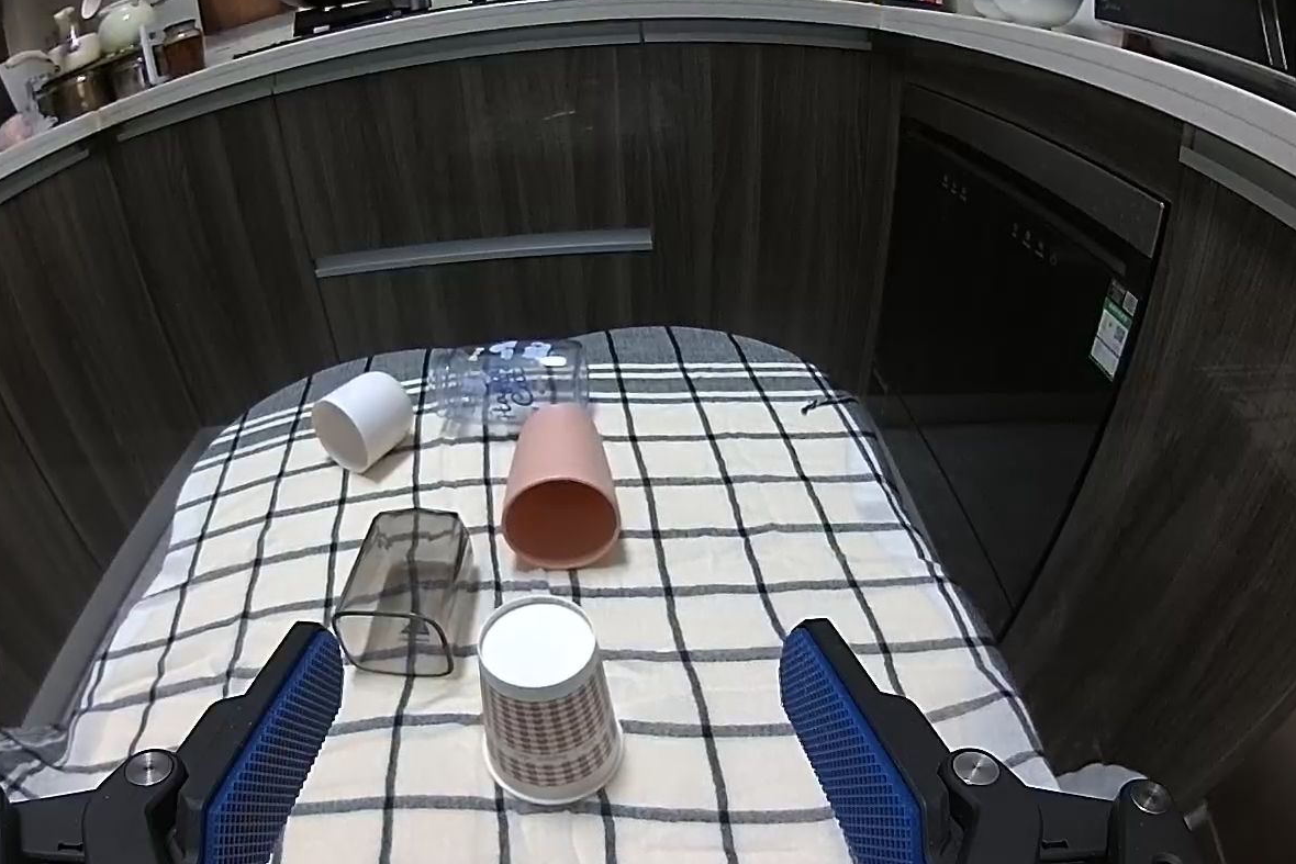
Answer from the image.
Camera-to-smoky square cup @ [405, 603] range? [centimeters] Digits only. -> 42.7
What width must the gripper clear to close on the checked paper cup @ [551, 702]? [centimeters] Digits only. -> 5.7
Is the white cup @ [361, 418] nearer to the camera than the plaid cloth @ [716, 850], or the other way round? -> plaid cloth
